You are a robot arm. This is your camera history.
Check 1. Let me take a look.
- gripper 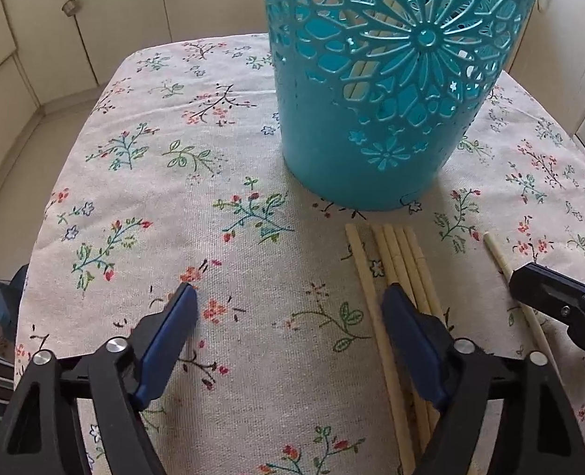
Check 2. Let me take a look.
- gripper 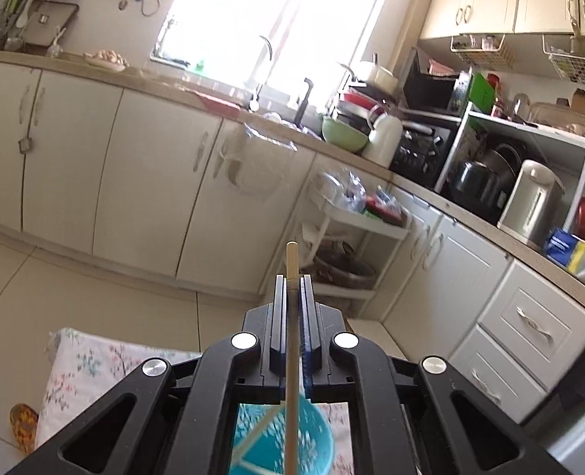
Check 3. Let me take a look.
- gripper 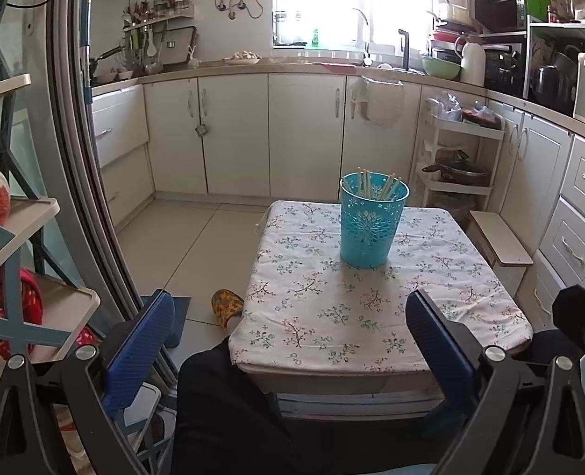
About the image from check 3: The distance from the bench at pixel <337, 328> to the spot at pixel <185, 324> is 70.2 cm.
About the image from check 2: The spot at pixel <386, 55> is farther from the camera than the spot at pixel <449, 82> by 24.8 cm.
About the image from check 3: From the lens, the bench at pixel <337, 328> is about 43.6 cm away.
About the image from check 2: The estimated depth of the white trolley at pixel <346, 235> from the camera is 120.0 cm.
